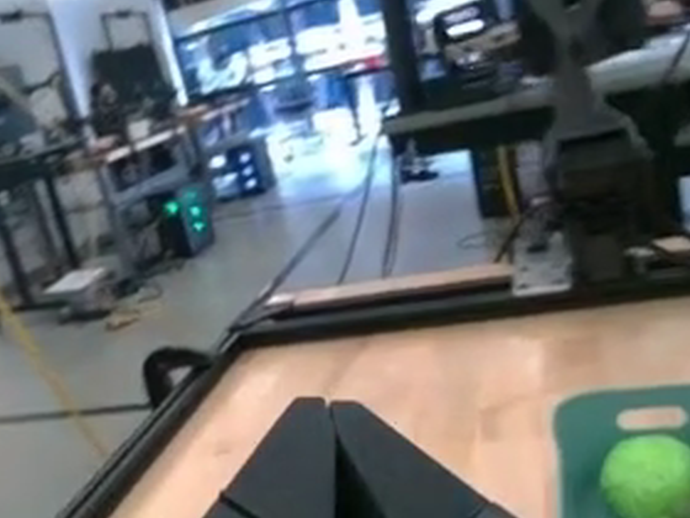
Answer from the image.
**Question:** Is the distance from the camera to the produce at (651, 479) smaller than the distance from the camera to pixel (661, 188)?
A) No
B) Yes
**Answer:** B

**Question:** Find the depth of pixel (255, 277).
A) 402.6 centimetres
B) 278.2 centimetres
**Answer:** A

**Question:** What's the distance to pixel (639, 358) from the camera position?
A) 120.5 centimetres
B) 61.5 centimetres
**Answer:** B

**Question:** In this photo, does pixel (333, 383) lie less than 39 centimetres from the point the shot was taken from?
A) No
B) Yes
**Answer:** A

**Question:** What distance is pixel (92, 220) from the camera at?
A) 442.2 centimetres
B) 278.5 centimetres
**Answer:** A

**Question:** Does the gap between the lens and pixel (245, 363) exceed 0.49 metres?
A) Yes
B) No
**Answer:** A

